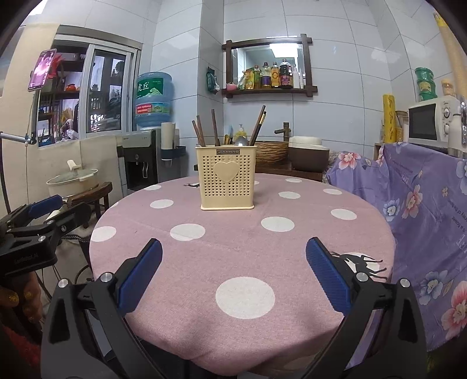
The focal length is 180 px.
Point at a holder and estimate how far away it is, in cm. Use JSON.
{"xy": [226, 167], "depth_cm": 40.9}
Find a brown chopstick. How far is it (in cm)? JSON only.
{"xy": [255, 133], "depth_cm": 43.9}
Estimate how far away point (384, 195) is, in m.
0.734
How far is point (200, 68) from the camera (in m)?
1.051
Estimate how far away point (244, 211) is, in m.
0.433
